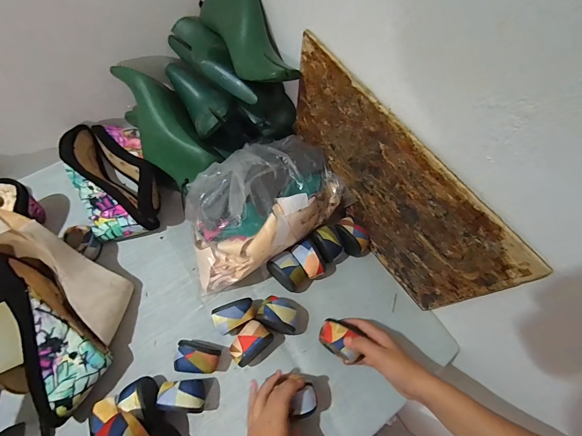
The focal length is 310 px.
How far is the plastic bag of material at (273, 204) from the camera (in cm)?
50.2
